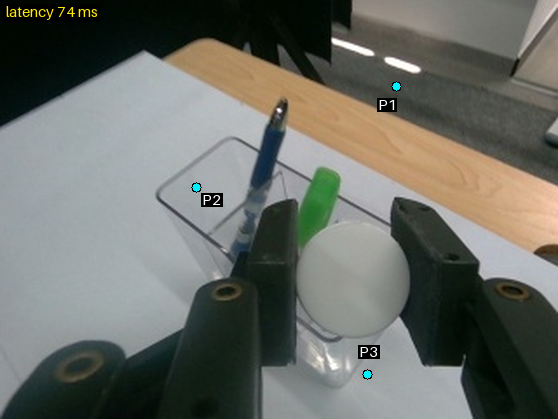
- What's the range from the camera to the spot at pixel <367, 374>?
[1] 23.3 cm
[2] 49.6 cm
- 1
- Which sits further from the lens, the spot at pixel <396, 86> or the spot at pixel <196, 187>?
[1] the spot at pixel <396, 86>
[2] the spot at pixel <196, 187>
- 1
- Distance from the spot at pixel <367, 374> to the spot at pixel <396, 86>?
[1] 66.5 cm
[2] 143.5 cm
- 2
